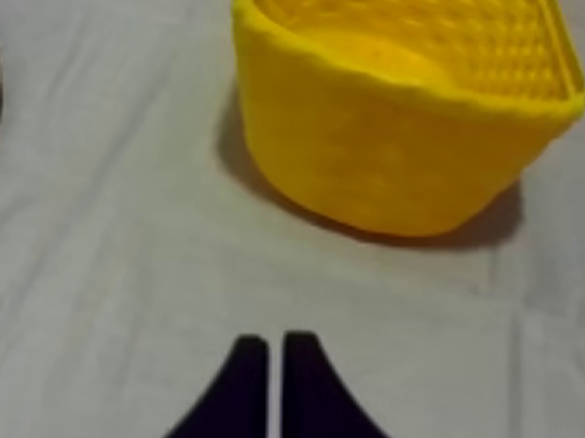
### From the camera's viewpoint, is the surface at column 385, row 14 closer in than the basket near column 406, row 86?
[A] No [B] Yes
A

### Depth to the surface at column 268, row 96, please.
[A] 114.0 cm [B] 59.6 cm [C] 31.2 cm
C

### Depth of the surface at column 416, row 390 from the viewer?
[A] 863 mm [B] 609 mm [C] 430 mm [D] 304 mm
D

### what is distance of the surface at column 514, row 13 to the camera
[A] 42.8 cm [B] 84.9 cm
A

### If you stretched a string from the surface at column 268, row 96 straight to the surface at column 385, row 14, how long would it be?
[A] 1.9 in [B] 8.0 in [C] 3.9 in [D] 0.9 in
B

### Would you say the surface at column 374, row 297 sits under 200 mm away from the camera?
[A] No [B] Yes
A

